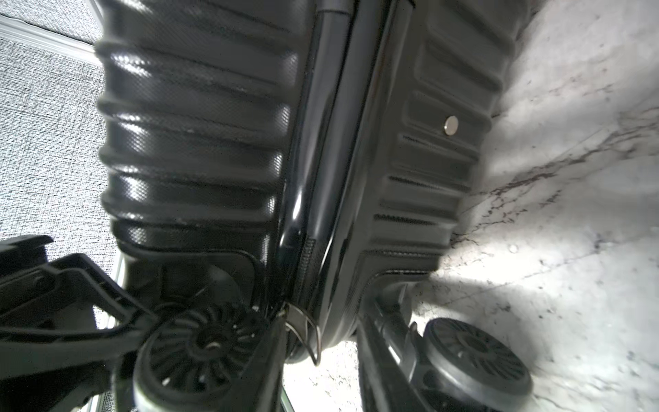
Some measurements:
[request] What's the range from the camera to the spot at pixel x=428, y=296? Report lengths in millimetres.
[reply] 195 millimetres
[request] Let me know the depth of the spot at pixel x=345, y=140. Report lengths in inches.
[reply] 4.0 inches
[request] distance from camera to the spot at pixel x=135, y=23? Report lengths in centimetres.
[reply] 8.4 centimetres
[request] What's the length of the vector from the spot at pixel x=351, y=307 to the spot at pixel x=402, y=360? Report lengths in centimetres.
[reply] 3.7 centimetres
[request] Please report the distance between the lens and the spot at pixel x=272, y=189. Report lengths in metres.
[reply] 0.111 metres
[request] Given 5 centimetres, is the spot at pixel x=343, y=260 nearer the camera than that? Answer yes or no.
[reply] no
